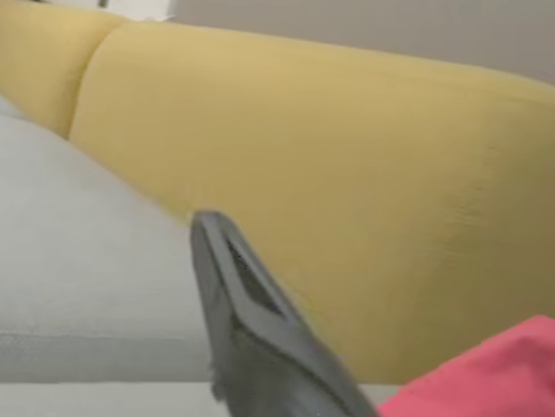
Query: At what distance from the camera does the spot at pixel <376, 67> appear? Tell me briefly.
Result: Roughly 37.2 inches.
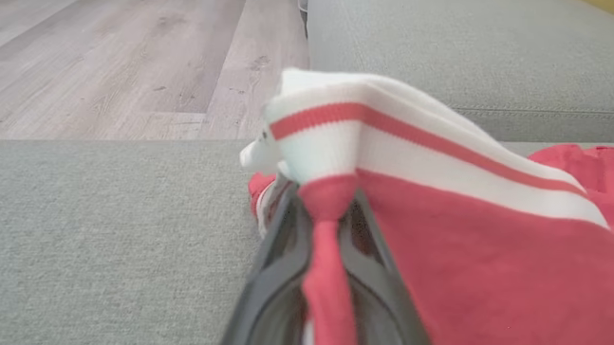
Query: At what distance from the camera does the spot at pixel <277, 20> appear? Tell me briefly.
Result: Roughly 75.3 inches.
